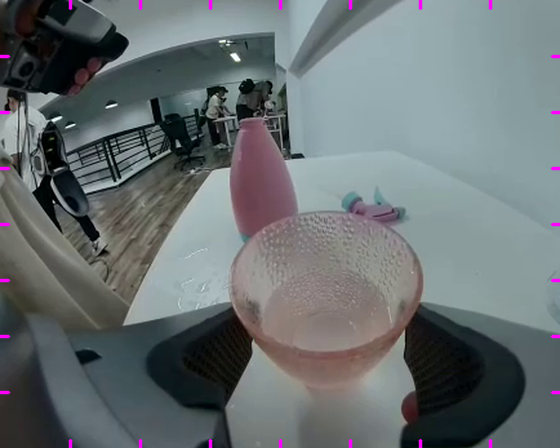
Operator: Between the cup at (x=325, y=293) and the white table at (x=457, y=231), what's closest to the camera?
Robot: The cup.
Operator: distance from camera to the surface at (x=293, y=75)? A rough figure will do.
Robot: Around 272 cm.
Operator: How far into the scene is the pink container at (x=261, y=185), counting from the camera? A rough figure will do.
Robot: Around 22 cm.
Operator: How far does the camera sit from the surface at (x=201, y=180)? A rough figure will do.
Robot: Around 301 cm.
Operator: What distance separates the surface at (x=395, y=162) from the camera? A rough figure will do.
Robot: Around 48 cm.
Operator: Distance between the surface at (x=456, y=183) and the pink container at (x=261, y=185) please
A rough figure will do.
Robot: Around 43 cm.
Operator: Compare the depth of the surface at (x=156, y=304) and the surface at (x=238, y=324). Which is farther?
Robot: The surface at (x=156, y=304).
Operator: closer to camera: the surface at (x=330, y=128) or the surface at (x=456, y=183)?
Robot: The surface at (x=456, y=183).
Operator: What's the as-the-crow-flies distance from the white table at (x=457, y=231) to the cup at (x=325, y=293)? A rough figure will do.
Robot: Around 25 cm.
